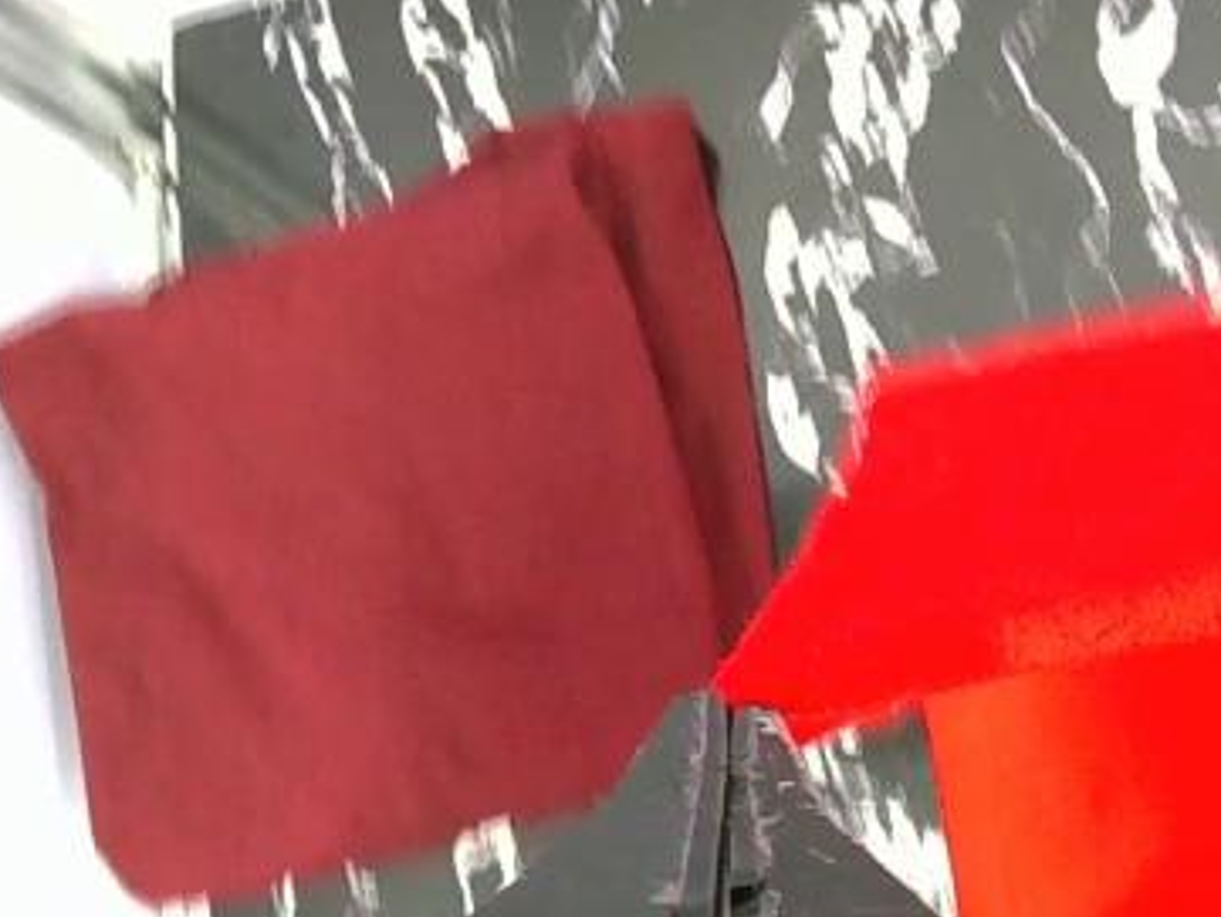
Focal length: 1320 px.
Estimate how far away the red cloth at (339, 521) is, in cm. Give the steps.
Physical size ≈ 23.9 cm
Edge pixels: (58, 587), (753, 424)
Size in pixels = √((753 - 58)² + (587 - 424)²) = 714 px
Distance = focal length × physical size / size in pixels = 1320 × 23.9 / 714 = 44.2 cm
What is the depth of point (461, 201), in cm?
39.9
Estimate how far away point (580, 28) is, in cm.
45.2
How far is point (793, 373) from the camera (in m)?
0.416
